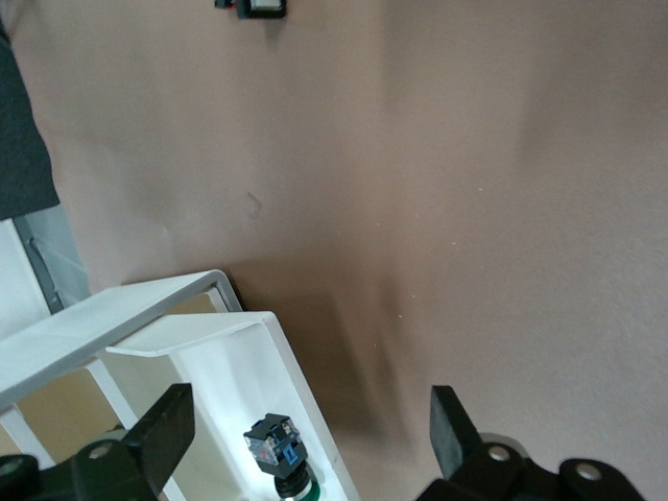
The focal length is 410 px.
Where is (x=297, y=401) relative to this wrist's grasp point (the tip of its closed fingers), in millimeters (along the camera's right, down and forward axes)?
(-18, 45, 131)

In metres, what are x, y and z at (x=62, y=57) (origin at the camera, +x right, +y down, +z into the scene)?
(-0.346, -0.248, 0.504)

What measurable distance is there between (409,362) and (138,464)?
263 millimetres

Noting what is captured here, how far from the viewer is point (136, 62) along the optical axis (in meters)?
0.414

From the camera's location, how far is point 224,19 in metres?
0.320

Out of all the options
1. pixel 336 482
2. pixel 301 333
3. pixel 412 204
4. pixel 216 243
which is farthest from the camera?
pixel 216 243

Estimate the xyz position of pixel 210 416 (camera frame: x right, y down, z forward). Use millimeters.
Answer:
(-141, 179, 446)

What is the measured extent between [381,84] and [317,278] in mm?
180

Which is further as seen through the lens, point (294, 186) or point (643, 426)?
point (294, 186)

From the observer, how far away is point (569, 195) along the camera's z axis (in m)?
0.221

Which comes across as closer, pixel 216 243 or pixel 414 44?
pixel 414 44

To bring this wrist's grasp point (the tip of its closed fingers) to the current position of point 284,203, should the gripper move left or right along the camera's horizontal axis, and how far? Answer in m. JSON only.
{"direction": "left", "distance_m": 0.037}

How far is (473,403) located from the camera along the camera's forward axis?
0.321 m

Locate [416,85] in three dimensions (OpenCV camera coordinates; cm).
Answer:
(4.9, -10.5, 24.8)

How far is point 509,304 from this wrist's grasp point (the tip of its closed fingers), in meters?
0.165

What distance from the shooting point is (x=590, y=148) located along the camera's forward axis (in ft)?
0.678

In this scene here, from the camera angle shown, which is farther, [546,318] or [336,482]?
[336,482]

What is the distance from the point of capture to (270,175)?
35.8 cm

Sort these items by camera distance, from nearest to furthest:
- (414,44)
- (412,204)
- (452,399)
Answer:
(452,399)
(414,44)
(412,204)

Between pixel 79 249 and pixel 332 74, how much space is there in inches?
26.21

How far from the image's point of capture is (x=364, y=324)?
0.360 m

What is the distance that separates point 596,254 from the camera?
0.224m

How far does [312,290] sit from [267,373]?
0.092m

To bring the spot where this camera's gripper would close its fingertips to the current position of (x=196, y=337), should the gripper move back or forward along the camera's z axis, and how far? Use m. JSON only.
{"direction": "forward", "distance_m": 0.127}

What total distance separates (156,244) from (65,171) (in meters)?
0.243

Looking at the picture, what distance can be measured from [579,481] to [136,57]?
48.5cm

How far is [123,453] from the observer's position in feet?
0.353
